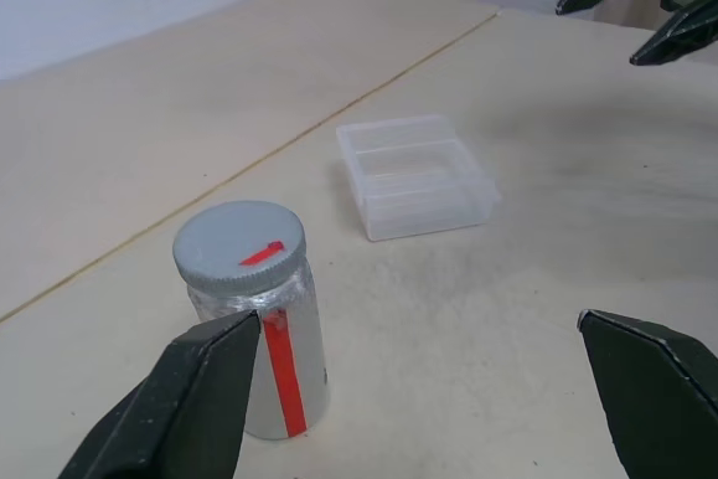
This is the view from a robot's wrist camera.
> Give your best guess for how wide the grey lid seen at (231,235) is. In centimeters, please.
About 4.6 centimeters, judging by the image.
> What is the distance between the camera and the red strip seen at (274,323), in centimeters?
I'd say 18.8 centimeters.
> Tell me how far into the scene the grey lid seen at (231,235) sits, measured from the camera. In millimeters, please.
Approximately 178 millimeters.
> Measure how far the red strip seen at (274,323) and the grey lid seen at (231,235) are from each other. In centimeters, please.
The distance is about 3.7 centimeters.
